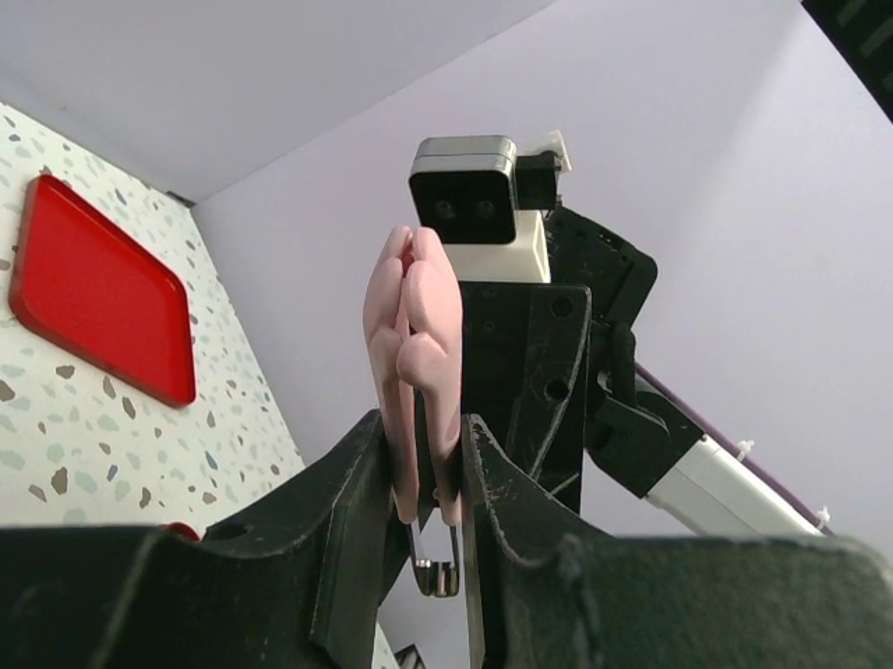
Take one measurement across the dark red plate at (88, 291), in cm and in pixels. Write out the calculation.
True size ≈ 19.2 cm
Edges: (19, 234), (194, 375)
Size in pixels = √((194 - 19)² + (375 - 234)²) = 225 px
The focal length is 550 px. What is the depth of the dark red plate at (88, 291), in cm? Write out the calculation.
Depth = focal length × true size / size in pixels = 550 × 19.2 / 225 = 46.9 cm
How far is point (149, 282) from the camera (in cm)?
57.9
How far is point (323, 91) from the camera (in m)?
0.75
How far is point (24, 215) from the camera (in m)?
0.45
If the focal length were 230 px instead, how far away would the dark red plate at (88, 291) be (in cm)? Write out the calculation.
Depth = focal length × true size / size in pixels = 230 × 19.2 / 225 = 19.6 cm
